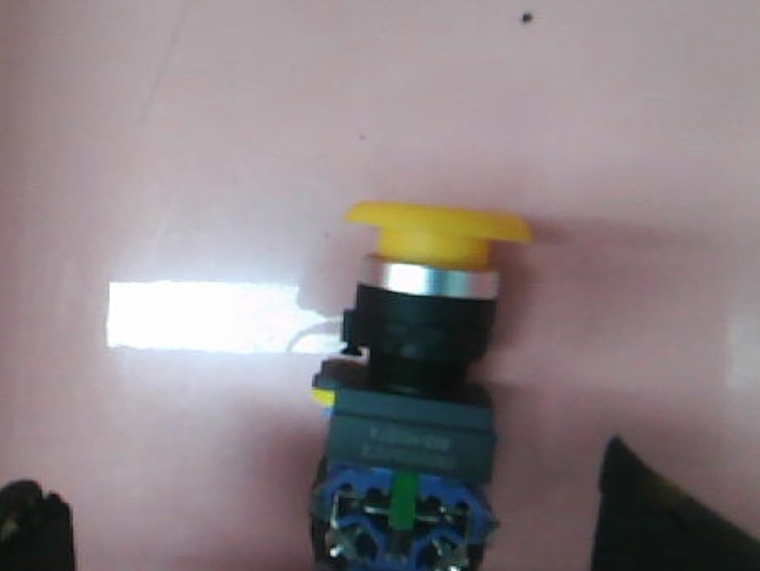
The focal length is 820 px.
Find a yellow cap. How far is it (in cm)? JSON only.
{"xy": [443, 238], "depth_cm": 16.3}
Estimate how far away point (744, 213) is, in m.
0.189
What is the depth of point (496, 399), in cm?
19.5
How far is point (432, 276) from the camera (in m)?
0.163
